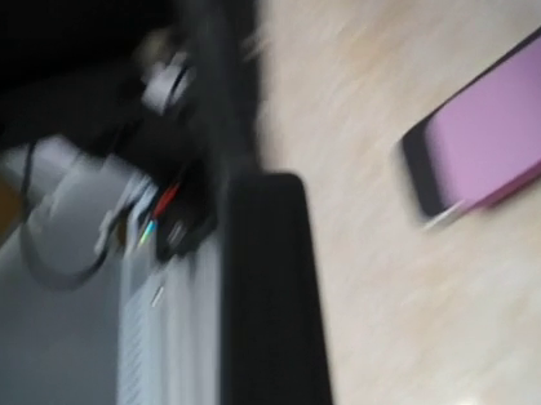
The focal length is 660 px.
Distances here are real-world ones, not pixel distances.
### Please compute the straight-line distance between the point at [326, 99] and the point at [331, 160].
6.0 cm.

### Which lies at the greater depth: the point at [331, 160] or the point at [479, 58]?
The point at [331, 160].

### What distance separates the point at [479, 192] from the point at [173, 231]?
26.9 cm.

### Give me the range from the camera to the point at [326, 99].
45.8 cm.

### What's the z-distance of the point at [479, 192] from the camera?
29.4 cm.

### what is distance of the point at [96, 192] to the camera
69.6 cm.

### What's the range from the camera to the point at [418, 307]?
30.9 cm.

